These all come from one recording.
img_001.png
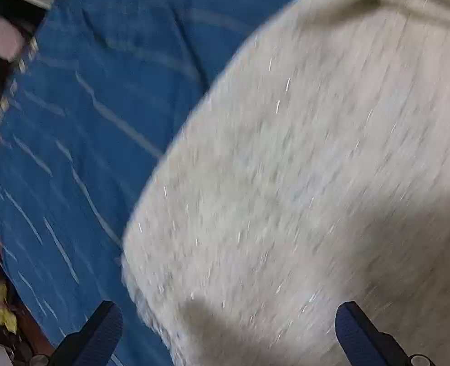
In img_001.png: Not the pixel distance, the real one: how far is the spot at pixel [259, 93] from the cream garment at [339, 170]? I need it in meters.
0.069 m
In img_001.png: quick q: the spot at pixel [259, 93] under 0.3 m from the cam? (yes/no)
yes
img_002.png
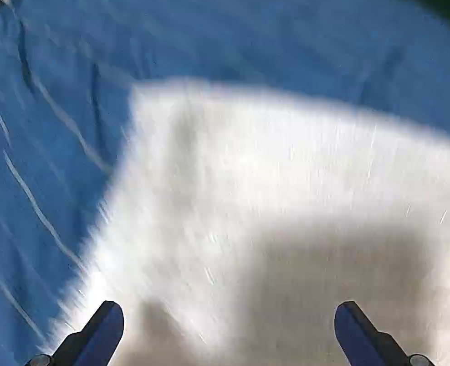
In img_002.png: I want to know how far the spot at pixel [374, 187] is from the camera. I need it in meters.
0.177 m
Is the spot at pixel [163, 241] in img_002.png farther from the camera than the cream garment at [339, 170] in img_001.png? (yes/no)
yes
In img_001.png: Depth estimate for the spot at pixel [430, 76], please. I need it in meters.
0.126 m
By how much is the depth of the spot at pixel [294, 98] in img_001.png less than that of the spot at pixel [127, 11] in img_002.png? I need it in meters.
0.100 m
